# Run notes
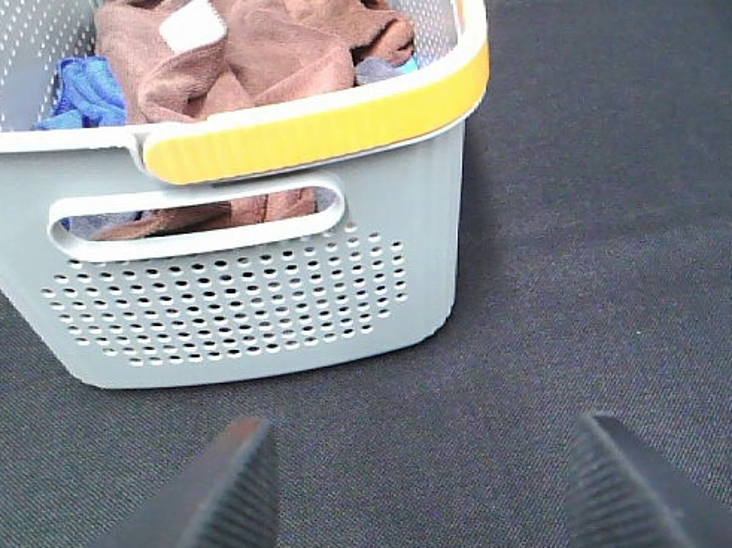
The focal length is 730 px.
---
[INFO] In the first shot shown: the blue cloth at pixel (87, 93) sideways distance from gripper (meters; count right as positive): -0.21
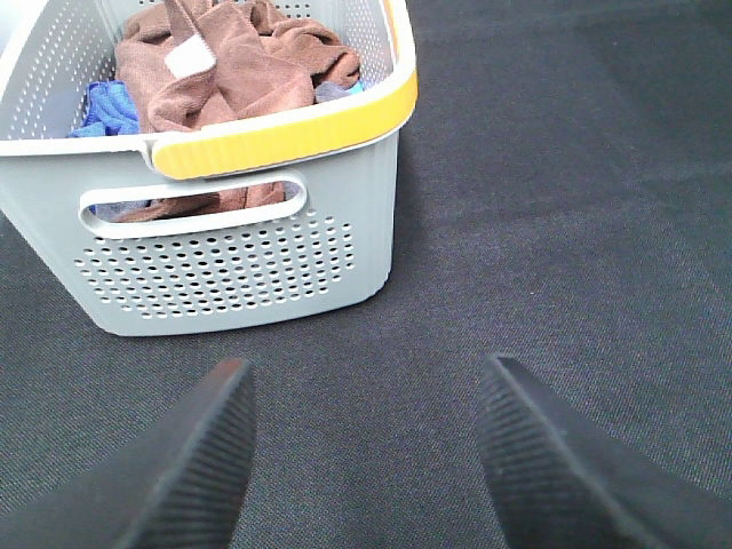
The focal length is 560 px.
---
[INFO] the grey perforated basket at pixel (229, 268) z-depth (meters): 0.36
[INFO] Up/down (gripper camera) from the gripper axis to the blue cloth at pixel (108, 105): up
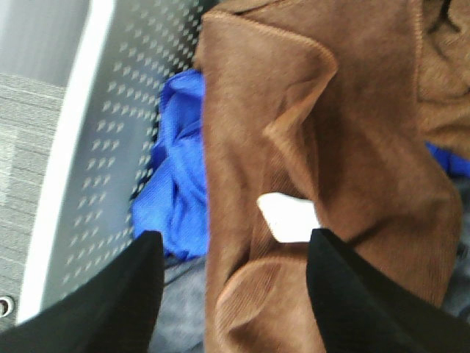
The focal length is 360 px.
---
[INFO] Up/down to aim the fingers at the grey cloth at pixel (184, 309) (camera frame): down
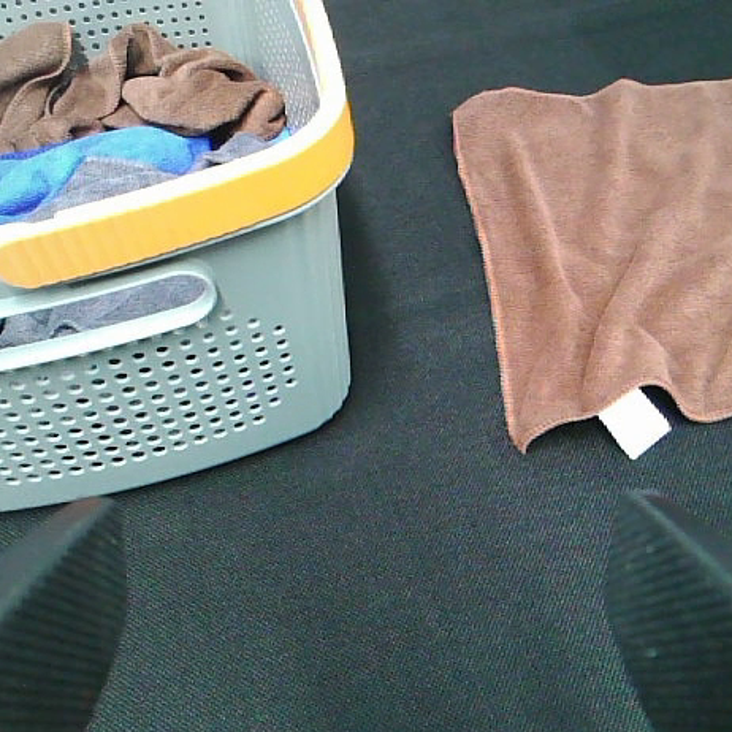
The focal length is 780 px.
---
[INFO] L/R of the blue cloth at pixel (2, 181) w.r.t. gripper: left
